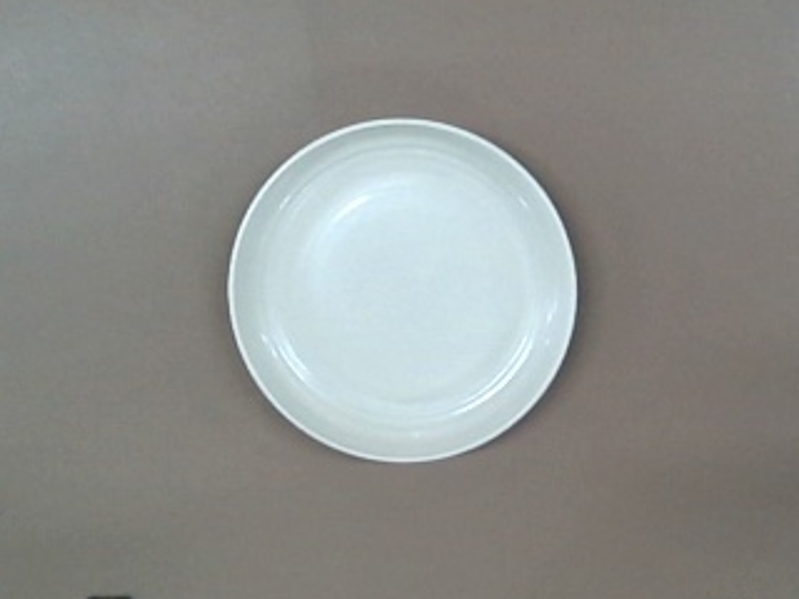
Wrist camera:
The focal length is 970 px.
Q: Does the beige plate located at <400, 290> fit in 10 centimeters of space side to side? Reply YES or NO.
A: NO
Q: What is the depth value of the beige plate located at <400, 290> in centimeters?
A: 57.1 centimeters or so.
